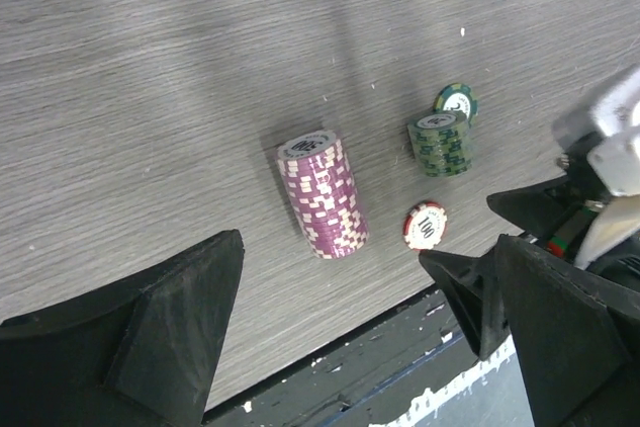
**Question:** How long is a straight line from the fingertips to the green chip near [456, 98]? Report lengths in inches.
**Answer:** 7.8 inches

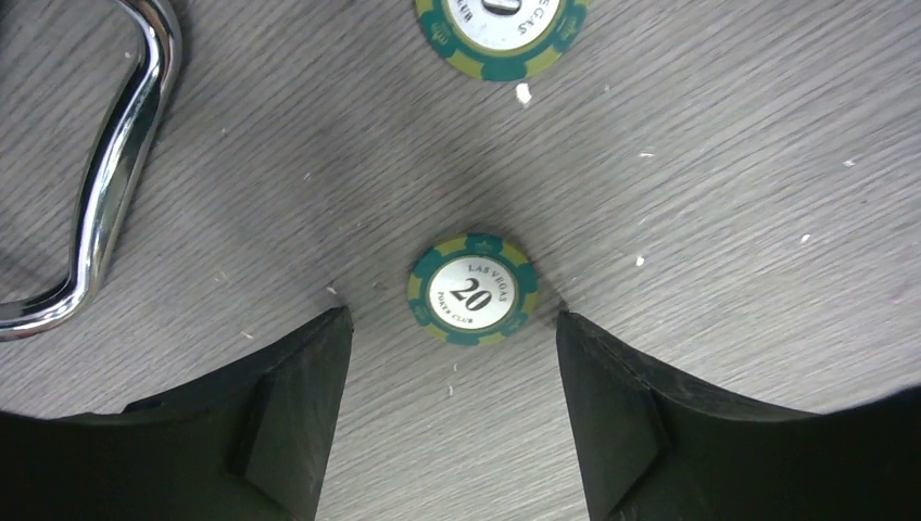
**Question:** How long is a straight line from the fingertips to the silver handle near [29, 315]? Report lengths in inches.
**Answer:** 4.7 inches

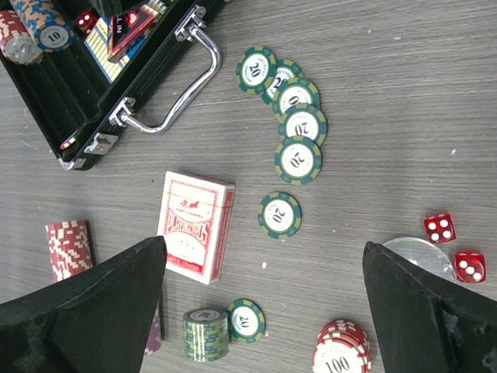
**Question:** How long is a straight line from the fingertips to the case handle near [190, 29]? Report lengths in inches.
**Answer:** 9.3 inches

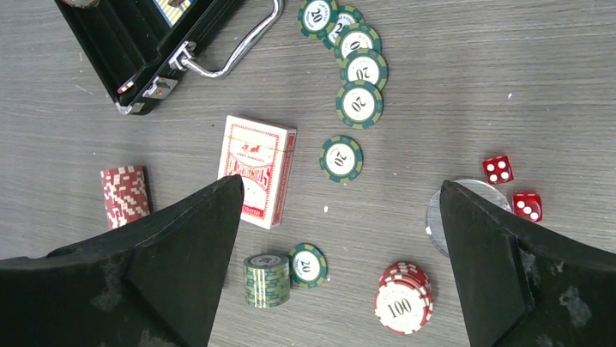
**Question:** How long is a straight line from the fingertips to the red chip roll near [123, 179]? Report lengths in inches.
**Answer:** 12.9 inches

